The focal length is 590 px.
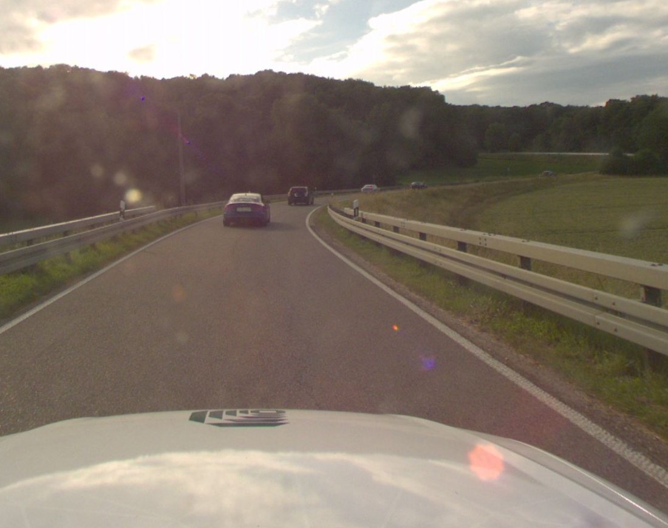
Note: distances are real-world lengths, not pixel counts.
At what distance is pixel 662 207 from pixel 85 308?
7968cm

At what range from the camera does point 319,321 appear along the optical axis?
7.47 meters

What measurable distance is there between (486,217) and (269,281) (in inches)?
2701

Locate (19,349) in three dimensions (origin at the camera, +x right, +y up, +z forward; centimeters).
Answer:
(-335, -92, 591)

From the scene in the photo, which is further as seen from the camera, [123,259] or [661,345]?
[123,259]

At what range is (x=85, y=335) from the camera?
6.56 metres

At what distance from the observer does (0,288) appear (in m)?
8.43

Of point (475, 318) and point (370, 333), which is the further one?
point (475, 318)

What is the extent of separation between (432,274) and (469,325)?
132 inches

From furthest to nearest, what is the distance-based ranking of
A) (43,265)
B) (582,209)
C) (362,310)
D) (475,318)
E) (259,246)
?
(582,209), (259,246), (43,265), (362,310), (475,318)

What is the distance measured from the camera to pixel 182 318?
24.7 feet

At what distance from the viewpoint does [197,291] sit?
9556 millimetres

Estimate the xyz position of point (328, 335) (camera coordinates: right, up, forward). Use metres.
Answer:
(-0.14, -0.76, 6.77)

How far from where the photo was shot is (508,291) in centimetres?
683

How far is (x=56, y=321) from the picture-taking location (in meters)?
7.22

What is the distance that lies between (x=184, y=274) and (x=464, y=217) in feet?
211

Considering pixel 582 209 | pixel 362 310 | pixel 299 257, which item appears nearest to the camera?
pixel 362 310

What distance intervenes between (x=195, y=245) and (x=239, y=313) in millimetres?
9187

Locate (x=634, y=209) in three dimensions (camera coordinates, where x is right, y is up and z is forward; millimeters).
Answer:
(33709, 6663, 75483)

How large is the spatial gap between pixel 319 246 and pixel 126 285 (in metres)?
7.52

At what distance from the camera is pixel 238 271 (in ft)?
38.1

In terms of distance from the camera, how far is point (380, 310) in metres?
8.24

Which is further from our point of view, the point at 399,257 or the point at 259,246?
the point at 259,246
